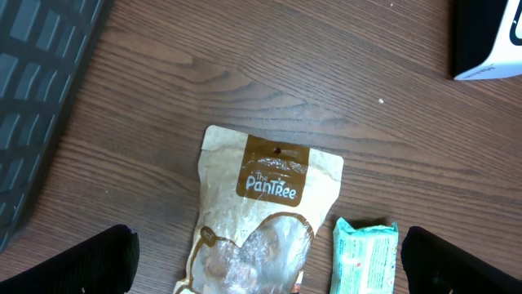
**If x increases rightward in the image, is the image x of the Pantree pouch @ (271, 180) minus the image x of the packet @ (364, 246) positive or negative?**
Negative

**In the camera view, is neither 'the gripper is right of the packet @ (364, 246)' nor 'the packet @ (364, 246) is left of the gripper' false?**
No

